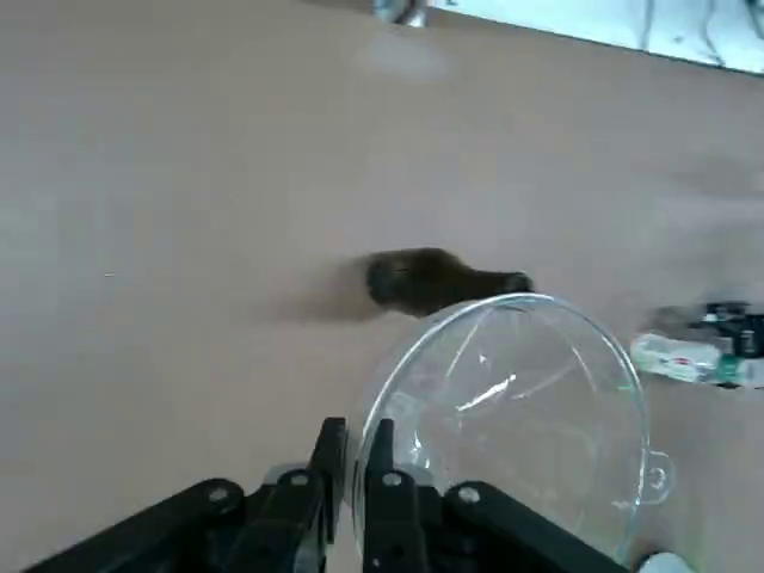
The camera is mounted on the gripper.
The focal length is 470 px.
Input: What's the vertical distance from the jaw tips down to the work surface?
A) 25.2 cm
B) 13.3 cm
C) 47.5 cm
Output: C
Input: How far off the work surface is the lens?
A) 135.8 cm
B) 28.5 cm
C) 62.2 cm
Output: C
